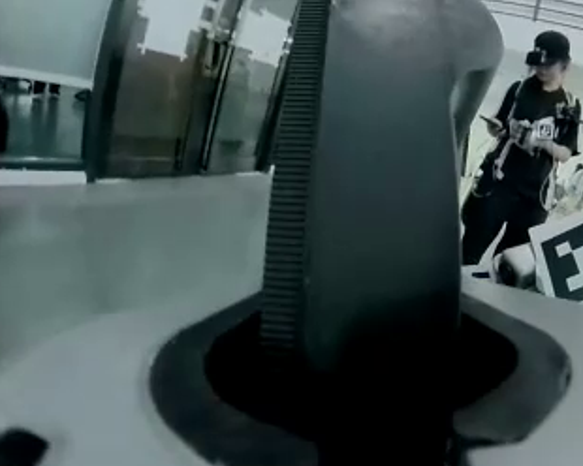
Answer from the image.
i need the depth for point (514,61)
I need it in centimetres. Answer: 268.0 cm
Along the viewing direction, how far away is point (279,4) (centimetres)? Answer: 211.4 cm
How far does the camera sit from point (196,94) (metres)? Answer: 2.206 m
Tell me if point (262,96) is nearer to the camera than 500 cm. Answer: yes
